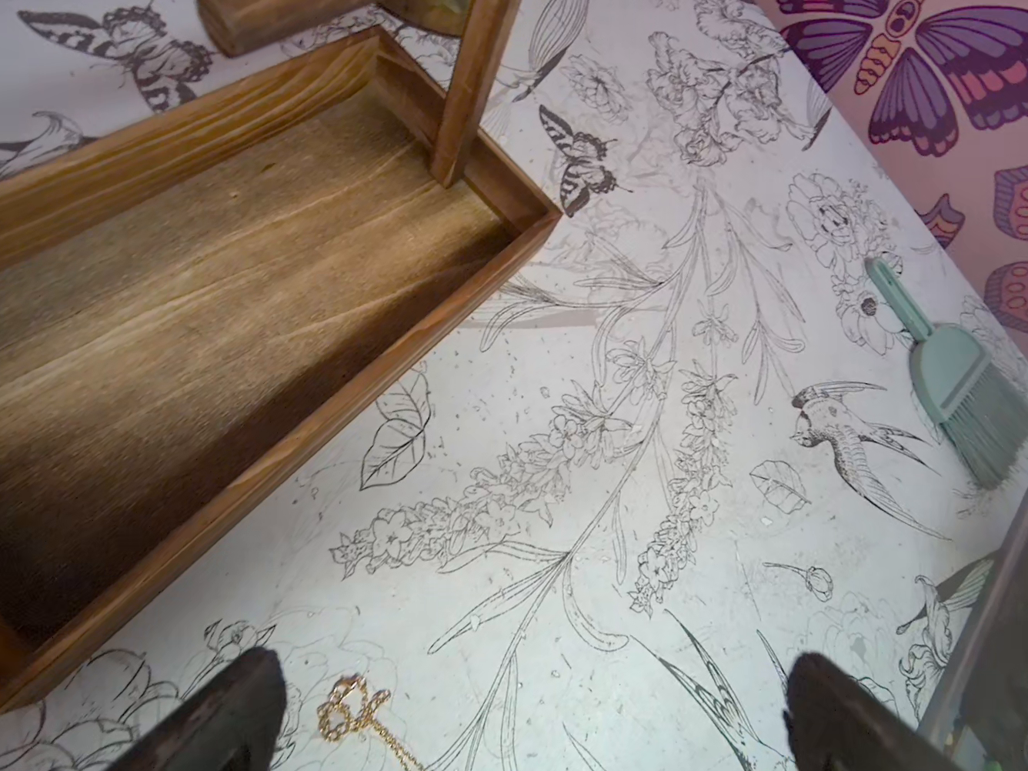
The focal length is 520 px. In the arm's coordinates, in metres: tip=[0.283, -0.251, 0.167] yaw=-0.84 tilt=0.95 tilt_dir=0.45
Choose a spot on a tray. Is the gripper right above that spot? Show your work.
Tray: at (141, 295)
Spot straight below the gripper: (406, 657)
Offset right in the picture ≈ -0.135 m
Offset up in the picture ≈ 0.141 m
Picture right, in the arm's axes = (cos(yaw), sin(yaw)) = (cos(-0.84), sin(-0.84)) = (0.667, -0.745)
Picture up, in the arm's axes = (-sin(yaw), cos(yaw)) = (0.745, 0.667)
Move = offset right · picture right + offset up · picture up = -0.135 · (0.667, -0.745) + 0.141 · (0.745, 0.667) = (0.015, 0.195) m
Goal = tip + move = (0.283, -0.251) + (0.015, 0.195) = (0.298, -0.056) m
Length of the move = √(0.015² + 0.195²) = 0.196 m
Lined up (within 0.02 m)? 0.196 ≥ 0.02, so no
